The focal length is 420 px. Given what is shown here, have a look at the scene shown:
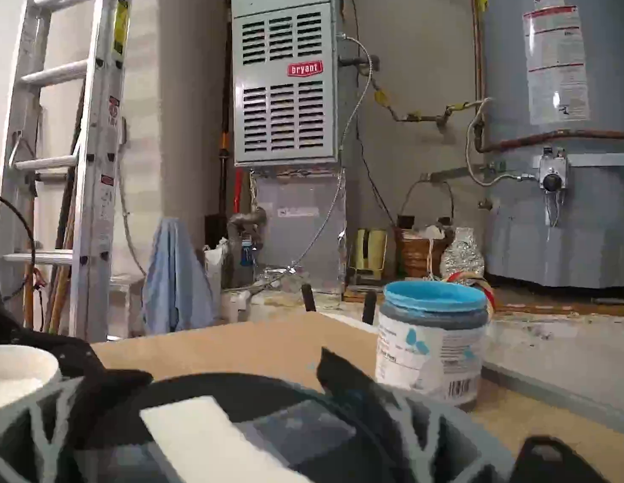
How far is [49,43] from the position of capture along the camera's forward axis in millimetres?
1412

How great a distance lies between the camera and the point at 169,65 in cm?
147.7

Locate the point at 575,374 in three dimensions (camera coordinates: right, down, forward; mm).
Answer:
(815, 396, 1252)

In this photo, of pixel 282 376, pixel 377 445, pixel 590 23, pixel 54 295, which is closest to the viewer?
pixel 377 445

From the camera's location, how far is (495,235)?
61.53 inches

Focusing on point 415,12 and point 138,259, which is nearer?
point 138,259

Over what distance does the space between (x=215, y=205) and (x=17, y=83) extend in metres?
0.927

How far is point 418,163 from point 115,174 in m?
1.348

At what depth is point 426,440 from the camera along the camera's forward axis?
8.7cm

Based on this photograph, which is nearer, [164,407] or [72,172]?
[164,407]

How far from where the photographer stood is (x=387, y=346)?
0.291m

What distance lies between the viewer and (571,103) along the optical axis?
1.321 meters

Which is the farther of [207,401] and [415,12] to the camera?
[415,12]

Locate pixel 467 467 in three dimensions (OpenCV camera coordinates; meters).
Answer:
(0.030, 0.042, 0.076)

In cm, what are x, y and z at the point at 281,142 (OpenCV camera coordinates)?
(-9.6, -33.5, 138.8)

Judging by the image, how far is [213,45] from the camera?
1814 mm

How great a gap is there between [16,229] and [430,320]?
4.766 ft

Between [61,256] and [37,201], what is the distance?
651 millimetres

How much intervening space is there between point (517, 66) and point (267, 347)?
1.468m

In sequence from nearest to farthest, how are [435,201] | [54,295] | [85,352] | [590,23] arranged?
[85,352] → [590,23] → [54,295] → [435,201]

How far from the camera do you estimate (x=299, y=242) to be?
1.561m

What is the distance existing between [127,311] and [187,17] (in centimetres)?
119.7

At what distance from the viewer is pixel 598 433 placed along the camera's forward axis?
0.806ft
